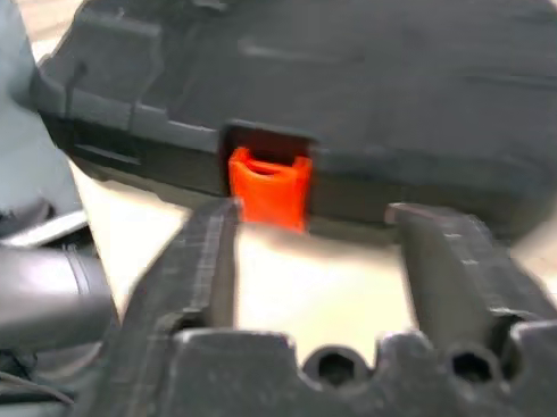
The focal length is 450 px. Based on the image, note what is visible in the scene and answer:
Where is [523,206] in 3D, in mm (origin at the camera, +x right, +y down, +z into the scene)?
(87, -1, 157)

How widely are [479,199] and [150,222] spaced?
0.488 feet

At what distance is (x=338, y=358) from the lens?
0.063m

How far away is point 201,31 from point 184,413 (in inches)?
7.35

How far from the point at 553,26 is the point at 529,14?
13 mm

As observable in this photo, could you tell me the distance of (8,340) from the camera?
0.395 meters

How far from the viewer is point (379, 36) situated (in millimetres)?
197

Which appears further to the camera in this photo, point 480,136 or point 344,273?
point 344,273

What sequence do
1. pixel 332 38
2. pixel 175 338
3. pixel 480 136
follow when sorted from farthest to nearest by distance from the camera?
pixel 332 38, pixel 480 136, pixel 175 338

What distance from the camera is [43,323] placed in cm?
40.8

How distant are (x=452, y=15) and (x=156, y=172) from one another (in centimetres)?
15.1

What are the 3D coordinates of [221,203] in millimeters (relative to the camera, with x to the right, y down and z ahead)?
(-13, -1, 102)

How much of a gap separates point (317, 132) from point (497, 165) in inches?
2.55

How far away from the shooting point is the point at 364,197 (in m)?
0.169

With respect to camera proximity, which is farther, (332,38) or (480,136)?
(332,38)

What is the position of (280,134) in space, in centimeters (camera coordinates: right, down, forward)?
(0.1, -2.8, 16.8)

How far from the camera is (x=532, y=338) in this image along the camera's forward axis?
0.062 meters

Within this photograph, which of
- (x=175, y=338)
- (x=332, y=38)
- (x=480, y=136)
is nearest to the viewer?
(x=175, y=338)

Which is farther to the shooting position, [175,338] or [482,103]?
[482,103]

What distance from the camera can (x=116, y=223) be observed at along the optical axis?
0.224 m

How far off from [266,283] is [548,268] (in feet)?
0.409

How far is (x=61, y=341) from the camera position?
439mm

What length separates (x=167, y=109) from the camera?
178mm
